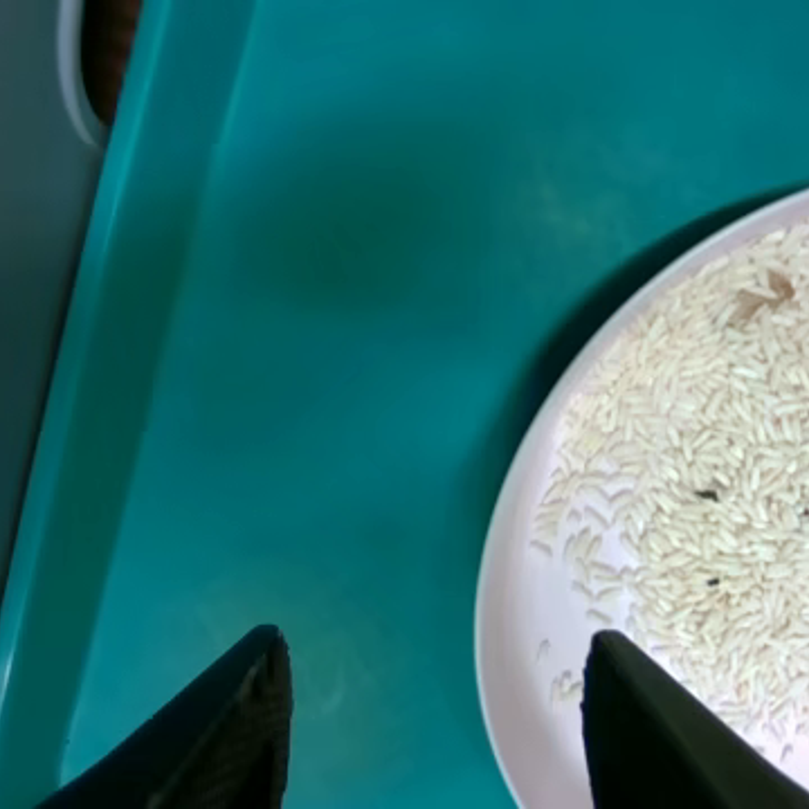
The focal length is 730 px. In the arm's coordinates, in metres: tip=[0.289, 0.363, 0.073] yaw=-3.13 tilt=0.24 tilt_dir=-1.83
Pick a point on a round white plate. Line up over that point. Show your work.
Round white plate: at (533, 628)
Going straight down, the gripper lands at: (413, 489)
Error right in the image ≈ 0.028 m
Error up in the image ≈ -0.031 m
Image right, in the arm's axes = (cos(yaw), sin(yaw)) = (cos(-3.13), sin(-3.13)) = (-1.000, -0.012)
Image up, in the arm's axes = (-sin(yaw), cos(yaw)) = (0.012, -1.000)
Move = error right × image right + error up × image up = 0.028 × (-1.000, -0.012) + (-0.031) × (0.012, -1.000) = (-0.028, 0.031) m
Goal = tip + move = (0.289, 0.363) + (-0.028, 0.031) = (0.261, 0.394) m
Distance to move = √((-0.028)² + 0.031²) = 0.042 m
Lined up to begin with (within 0.02 m)? 0.042 ≥ 0.02, so no
